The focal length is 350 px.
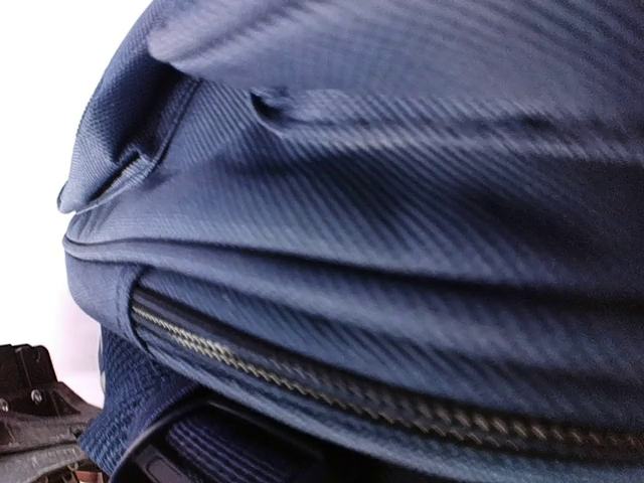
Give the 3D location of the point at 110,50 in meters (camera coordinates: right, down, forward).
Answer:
(-0.373, -0.352, 0.491)

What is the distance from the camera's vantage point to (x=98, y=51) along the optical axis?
479 mm

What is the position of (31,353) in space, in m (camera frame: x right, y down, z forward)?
(-0.157, 0.062, 0.140)

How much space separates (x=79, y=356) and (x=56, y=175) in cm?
34.4

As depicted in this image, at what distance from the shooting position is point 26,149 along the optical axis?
0.44 m

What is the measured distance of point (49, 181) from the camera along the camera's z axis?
47.4 centimetres

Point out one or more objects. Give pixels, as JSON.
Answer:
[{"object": "closed zipper", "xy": [332, 387]}]

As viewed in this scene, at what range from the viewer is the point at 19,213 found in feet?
1.47

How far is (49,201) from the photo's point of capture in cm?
47.9

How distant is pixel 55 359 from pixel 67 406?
0.56 m

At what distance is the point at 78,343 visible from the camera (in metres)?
0.54

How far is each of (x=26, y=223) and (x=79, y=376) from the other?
31.2 centimetres

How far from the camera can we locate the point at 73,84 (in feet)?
1.53

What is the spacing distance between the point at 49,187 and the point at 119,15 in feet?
1.14

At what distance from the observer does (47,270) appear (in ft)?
1.61
